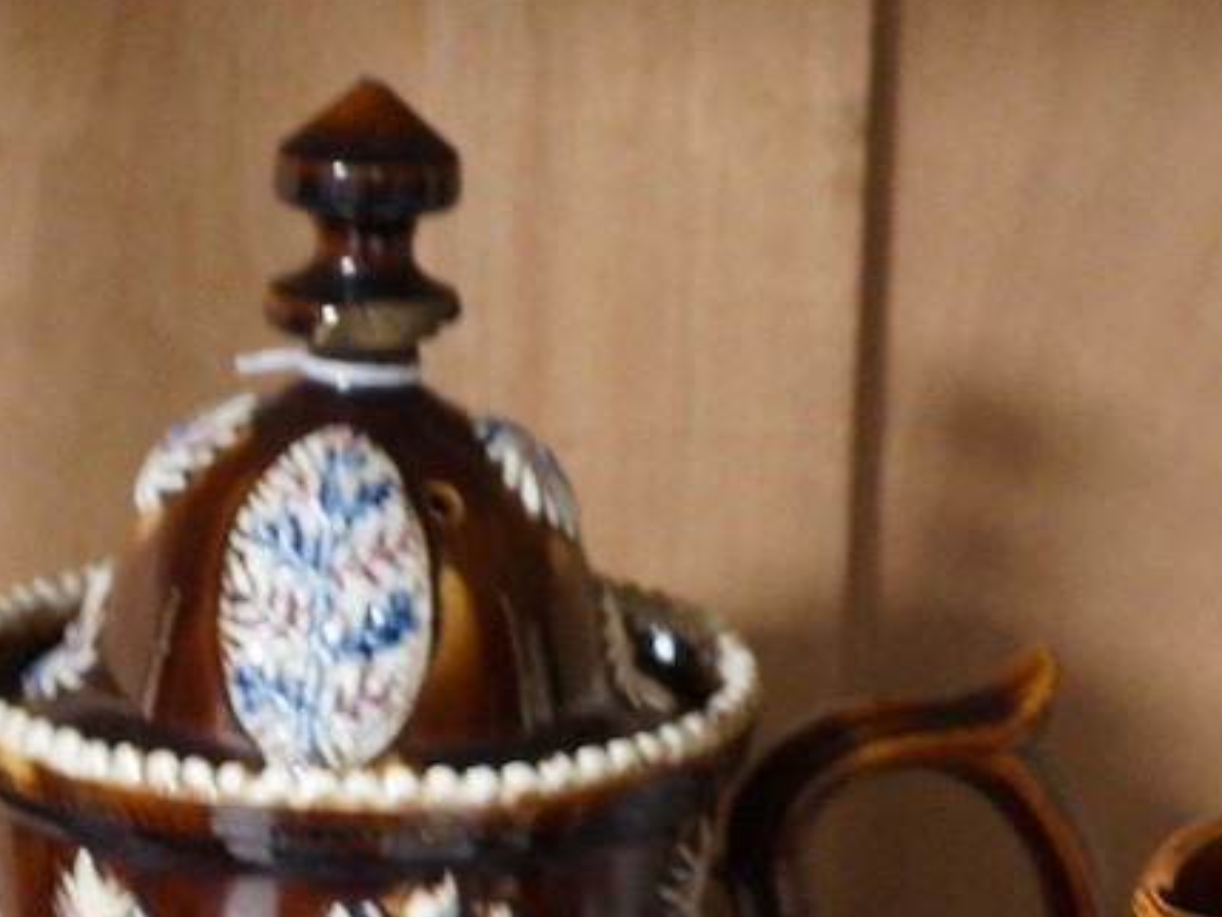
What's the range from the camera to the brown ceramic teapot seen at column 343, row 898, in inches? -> Its depth is about 42.2 inches.
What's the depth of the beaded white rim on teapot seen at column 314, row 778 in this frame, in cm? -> Estimated at 106.2 centimetres.
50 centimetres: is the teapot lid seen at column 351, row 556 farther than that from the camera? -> Yes.
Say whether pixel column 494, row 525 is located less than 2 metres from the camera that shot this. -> Yes.
